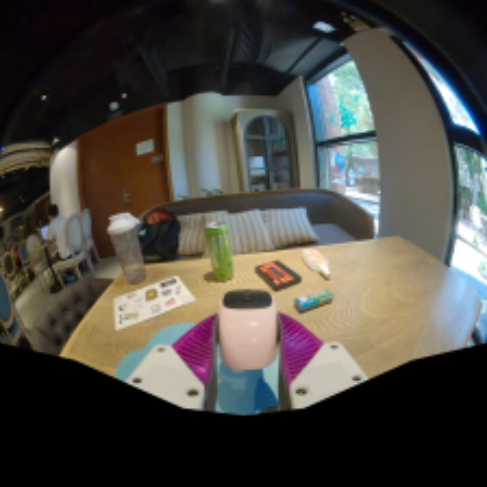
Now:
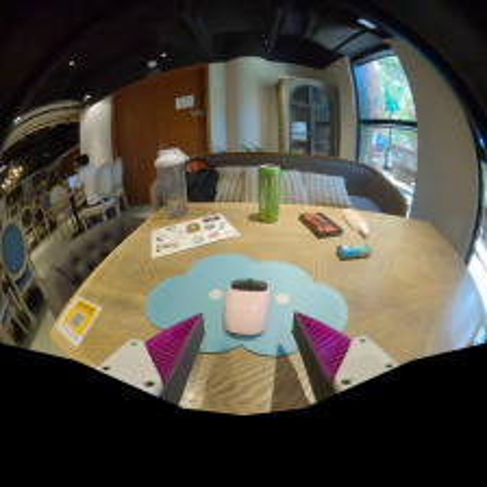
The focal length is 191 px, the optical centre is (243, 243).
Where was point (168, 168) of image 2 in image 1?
[120, 235]
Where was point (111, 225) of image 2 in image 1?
[81, 287]
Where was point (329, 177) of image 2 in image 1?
[290, 210]
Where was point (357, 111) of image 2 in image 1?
[313, 135]
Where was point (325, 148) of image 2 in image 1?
[284, 179]
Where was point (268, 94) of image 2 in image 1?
[224, 131]
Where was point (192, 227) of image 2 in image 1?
[150, 293]
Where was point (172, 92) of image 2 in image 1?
[133, 137]
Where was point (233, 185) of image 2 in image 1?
[195, 235]
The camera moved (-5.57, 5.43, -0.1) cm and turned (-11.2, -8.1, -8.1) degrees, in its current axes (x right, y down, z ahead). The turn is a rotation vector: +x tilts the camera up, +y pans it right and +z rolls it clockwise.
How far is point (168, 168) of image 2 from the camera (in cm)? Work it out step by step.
Same point in image 1: (120, 235)
Lens distortion: too large to triangulate
Estimated depth ≈ 48.5 cm
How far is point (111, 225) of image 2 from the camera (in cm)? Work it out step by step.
Same point in image 1: (81, 287)
Lens distortion: too large to triangulate
Estimated depth ≈ 70.9 cm
